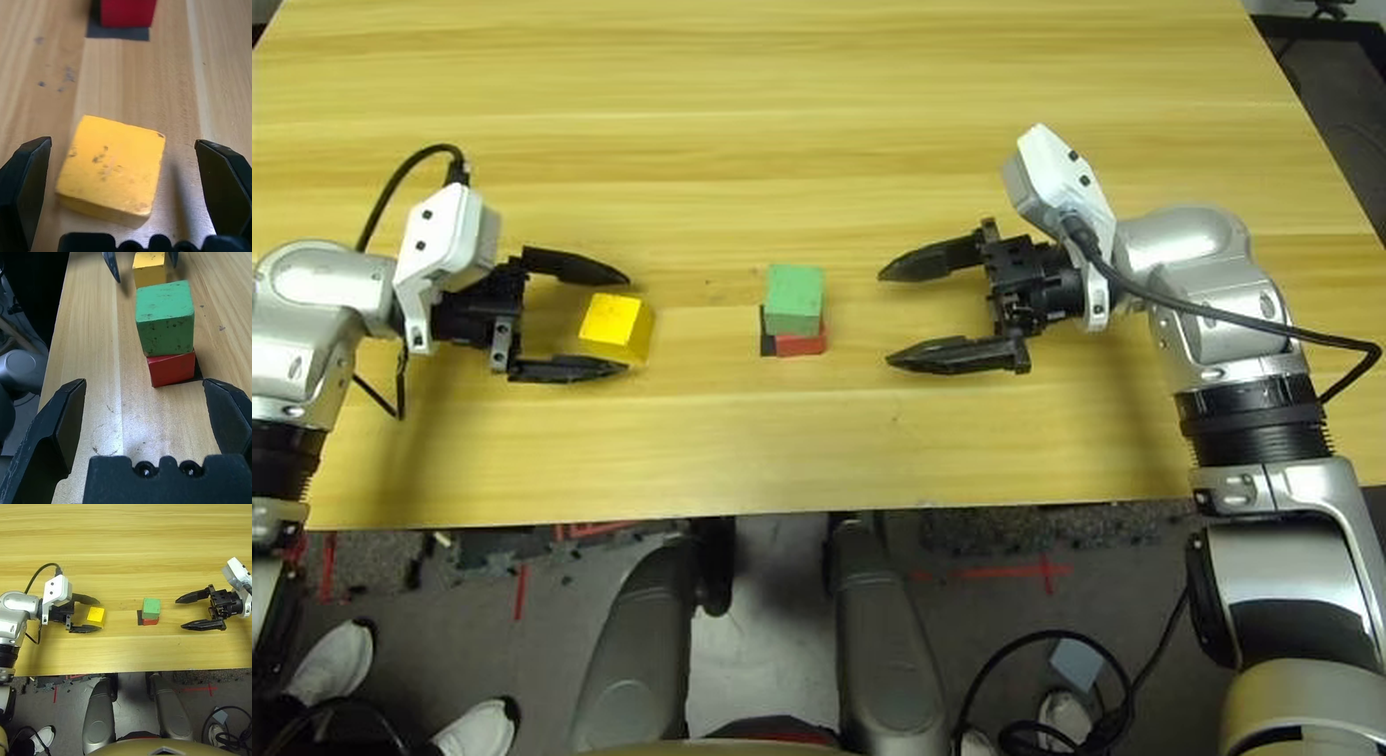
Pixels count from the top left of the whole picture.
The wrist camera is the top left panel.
From the image, the width of the yellow block at (111, 170) is estimated at 3.8 cm.
The z-distance from the camera to the yellow block at (111, 170) is 10.4 cm.
